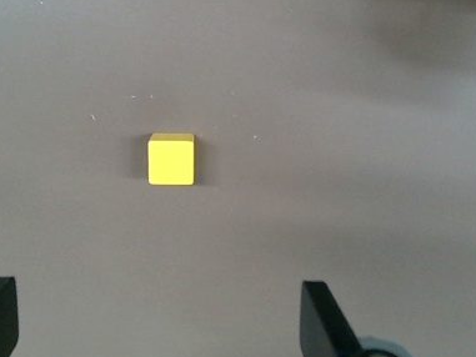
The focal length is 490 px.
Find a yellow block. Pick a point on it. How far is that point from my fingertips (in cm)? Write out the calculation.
Where the fingertips would meet: pixel (163, 292), depth ≈ 16.4 cm
Yellow block: pixel (171, 151), depth ≈ 52.5 cm
Ahead = object depth − fingertip depth = 52.5 − 16.4 = 36.1 cm
Right of the fingertips ≈ -1.5 cm
Down from the fingertips ≈ -2.2 cm
Total distance = √(ahead² + right² + down²) = √(36.1² + (-1.5)² + (-2.2)²) = 36.2 cm
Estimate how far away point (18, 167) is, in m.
0.585
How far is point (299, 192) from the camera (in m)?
0.585
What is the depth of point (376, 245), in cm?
59.4
